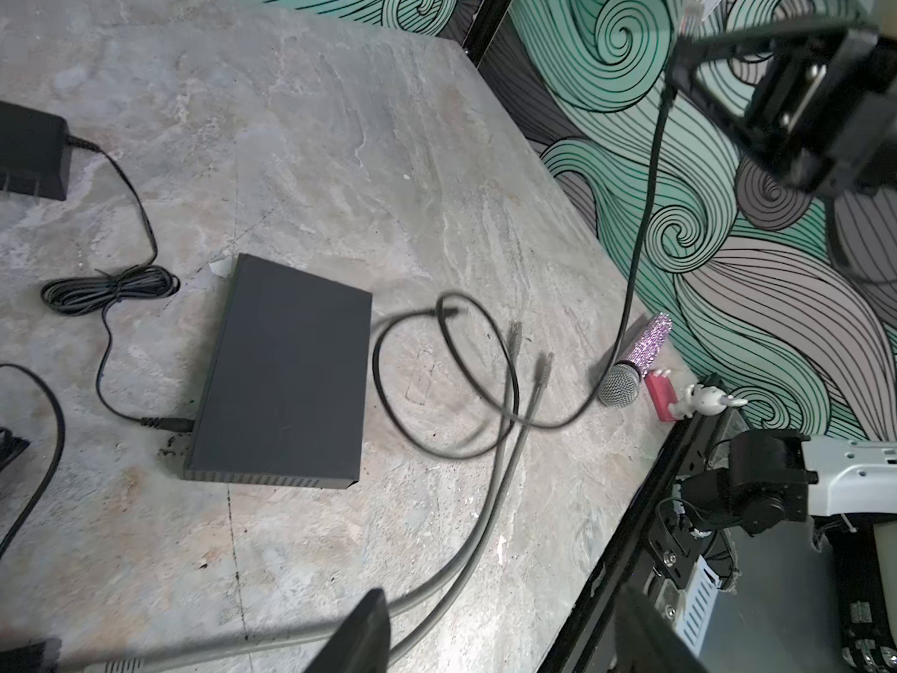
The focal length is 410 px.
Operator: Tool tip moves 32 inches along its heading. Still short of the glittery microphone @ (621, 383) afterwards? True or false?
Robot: False.
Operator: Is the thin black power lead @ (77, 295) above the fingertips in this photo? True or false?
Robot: True.
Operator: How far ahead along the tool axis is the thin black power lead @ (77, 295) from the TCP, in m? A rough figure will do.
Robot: 0.19 meters.
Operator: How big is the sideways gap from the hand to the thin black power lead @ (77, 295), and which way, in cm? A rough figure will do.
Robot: Left by 26 centimeters.
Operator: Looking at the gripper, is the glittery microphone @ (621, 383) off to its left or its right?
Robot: Right.
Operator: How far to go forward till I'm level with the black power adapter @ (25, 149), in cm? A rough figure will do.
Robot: 24 centimeters.
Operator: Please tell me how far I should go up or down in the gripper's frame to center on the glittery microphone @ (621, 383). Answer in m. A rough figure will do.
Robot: Down by 0.15 meters.
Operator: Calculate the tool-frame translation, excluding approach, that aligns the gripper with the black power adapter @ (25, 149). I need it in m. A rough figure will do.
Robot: Left by 0.30 meters, up by 0.09 meters.
